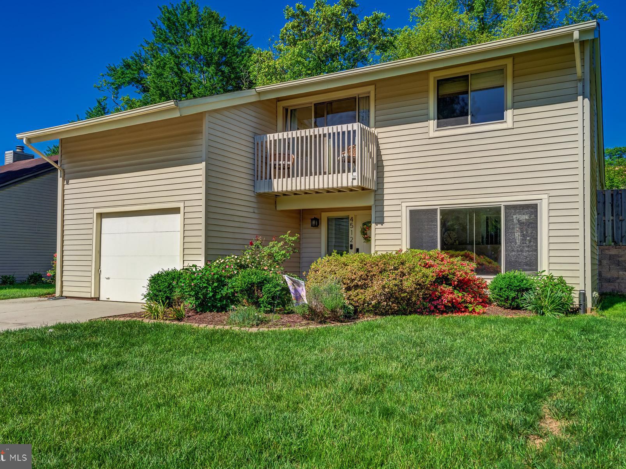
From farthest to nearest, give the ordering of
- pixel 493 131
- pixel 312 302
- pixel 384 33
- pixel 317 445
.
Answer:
pixel 384 33, pixel 493 131, pixel 312 302, pixel 317 445

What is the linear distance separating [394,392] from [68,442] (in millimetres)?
2374

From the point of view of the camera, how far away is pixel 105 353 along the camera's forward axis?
492 centimetres

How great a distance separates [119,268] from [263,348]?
22.3ft

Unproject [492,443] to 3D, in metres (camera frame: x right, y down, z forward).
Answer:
(1.10, 1.28, 2.69)

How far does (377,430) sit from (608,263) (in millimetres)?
11252

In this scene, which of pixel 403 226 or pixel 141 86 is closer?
pixel 403 226

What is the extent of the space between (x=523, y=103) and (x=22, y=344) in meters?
9.55

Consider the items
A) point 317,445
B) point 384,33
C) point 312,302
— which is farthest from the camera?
point 384,33

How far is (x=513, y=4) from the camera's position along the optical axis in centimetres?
2448

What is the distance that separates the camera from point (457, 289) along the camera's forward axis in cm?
824

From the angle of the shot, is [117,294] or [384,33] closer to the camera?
[117,294]

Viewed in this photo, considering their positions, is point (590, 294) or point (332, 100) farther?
point (332, 100)

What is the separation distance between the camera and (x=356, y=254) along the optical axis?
8613 millimetres

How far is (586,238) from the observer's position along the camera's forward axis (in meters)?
8.23

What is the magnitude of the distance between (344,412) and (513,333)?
3.49 metres

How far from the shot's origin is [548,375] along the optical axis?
3967mm

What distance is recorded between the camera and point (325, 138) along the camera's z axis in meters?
10.1

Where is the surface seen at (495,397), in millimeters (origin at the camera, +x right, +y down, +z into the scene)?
(1443, 1290, 3452)

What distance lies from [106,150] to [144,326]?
6.01 m

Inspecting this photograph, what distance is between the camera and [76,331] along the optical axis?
613 cm

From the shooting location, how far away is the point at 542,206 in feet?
28.2

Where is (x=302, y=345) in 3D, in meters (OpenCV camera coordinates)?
(-0.13, 1.35, 5.26)
